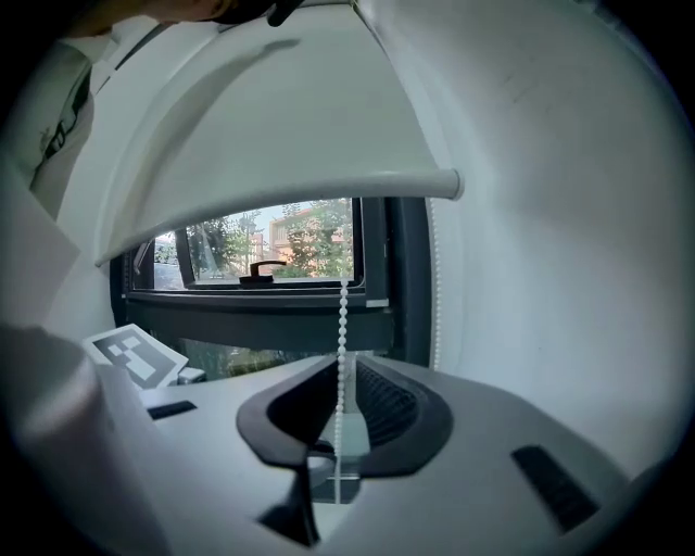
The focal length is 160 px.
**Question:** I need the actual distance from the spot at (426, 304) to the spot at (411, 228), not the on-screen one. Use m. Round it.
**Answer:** About 0.10 meters

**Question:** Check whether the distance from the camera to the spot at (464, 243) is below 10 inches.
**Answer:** Yep

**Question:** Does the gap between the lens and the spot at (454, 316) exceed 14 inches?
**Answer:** Nope

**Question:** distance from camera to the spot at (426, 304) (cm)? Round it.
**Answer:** About 19 centimeters

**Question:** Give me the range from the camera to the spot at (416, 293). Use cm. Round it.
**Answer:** About 19 centimeters

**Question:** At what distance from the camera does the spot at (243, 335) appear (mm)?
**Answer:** About 245 millimeters

